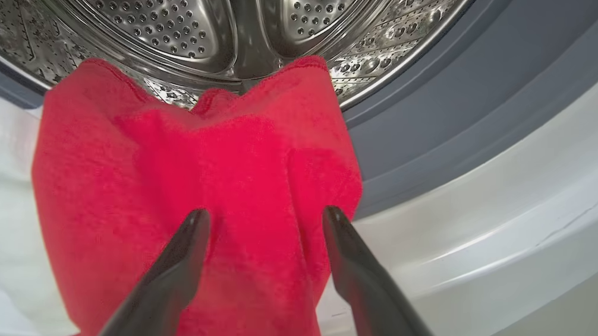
Can you tell if the steel drum seen at (x=180, y=10) is closer to the camera than point (x=576, y=153)? Reply YES or NO.
NO.
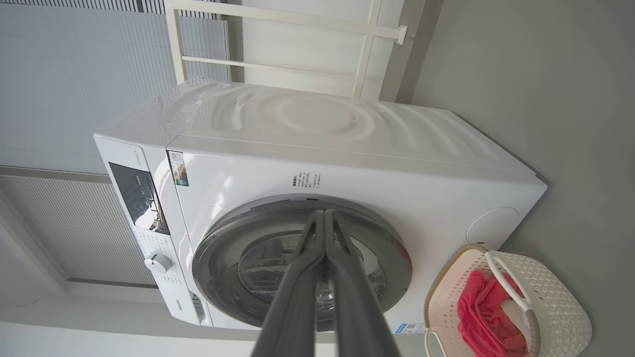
Can you tell if point (x=368, y=89) is closer to the camera than point (x=535, y=226)? Reply YES or NO.
NO.
